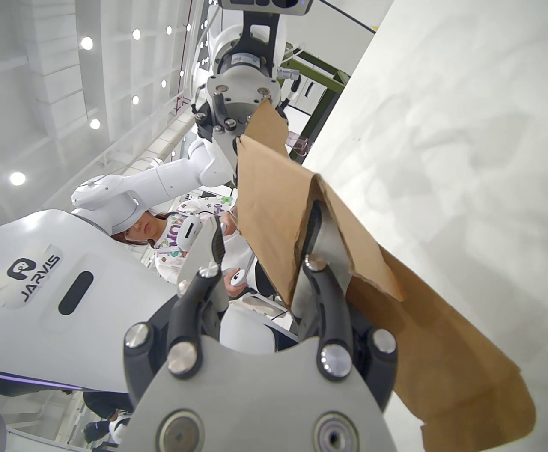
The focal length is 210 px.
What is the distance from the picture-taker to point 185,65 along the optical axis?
5.802 meters

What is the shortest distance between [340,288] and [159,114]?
7051 millimetres

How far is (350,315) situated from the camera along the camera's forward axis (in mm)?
77

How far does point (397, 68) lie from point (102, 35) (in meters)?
5.356

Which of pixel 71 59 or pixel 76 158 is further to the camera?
pixel 76 158

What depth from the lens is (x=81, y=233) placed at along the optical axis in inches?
13.49

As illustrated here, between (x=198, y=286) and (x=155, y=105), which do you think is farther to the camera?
(x=155, y=105)

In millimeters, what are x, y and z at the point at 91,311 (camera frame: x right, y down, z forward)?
(-280, 158, 299)

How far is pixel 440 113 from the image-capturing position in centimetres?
23.5

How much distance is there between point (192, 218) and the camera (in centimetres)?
87.6

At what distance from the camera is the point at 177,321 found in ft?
0.213

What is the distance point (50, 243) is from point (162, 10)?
6.497 metres

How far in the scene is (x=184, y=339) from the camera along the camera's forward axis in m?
0.061

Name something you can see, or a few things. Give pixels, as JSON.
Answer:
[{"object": "carton wall", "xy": [265, 201]}]

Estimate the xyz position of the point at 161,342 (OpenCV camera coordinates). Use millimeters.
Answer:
(-38, 45, 67)

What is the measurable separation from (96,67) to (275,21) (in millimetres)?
5372

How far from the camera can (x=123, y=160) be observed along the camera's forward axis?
16.772 ft

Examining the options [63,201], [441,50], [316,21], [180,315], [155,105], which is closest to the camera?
[180,315]
